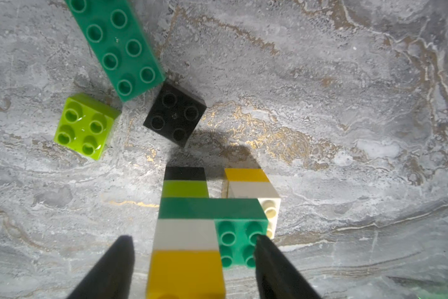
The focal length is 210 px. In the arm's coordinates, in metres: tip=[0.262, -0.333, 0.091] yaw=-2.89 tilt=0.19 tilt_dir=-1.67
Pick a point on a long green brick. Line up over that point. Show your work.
Long green brick: pixel (114, 35)
Going straight down, the gripper lands at: (192, 221)
Error right in the image ≈ -0.042 m
Error up in the image ≈ 0.089 m
Image right, in the arm's axes = (cos(yaw), sin(yaw)) = (cos(-2.89), sin(-2.89)) = (-0.969, -0.249)
Image up, in the arm's axes = (-sin(yaw), cos(yaw)) = (0.249, -0.969)
Move = error right * image right + error up * image up = -0.042 * (-0.969, -0.249) + 0.089 * (0.249, -0.969) = (0.063, -0.076) m
Goal = tip + move = (0.262, -0.333) + (0.063, -0.076) = (0.325, -0.409) m
Distance to move = sqrt(0.063^2 + (-0.076)^2) = 0.099 m
Lined up before the move (within 0.02 m)? 0.099 >= 0.02, so no
